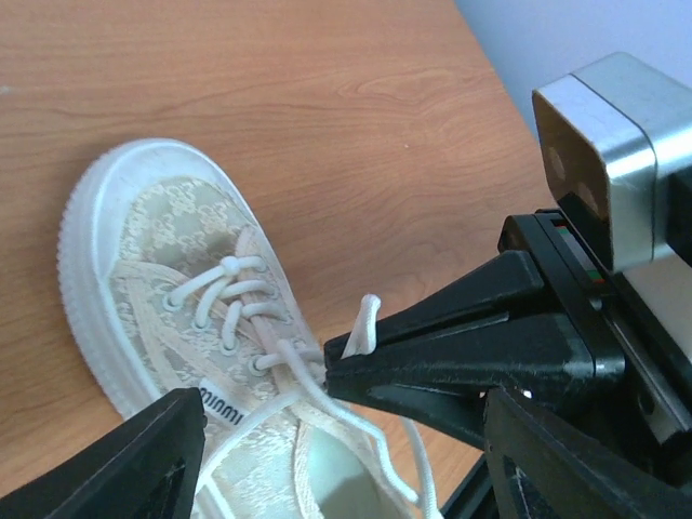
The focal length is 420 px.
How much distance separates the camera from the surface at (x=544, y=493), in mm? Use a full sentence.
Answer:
The distance between the lens and the surface at (x=544, y=493) is 74 mm.
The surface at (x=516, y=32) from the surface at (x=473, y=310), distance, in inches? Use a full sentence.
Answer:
The surface at (x=516, y=32) and the surface at (x=473, y=310) are 25.0 in apart.
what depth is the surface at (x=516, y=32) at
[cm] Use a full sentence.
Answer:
From where the picture was taken, the surface at (x=516, y=32) is about 62.2 cm away.
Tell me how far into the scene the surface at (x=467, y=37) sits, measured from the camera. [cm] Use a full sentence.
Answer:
The surface at (x=467, y=37) has a depth from the camera of 57.7 cm.
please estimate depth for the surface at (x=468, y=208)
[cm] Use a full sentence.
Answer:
The z-distance from the camera to the surface at (x=468, y=208) is 42.7 cm.
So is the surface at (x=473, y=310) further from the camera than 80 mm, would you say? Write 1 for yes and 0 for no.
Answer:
1
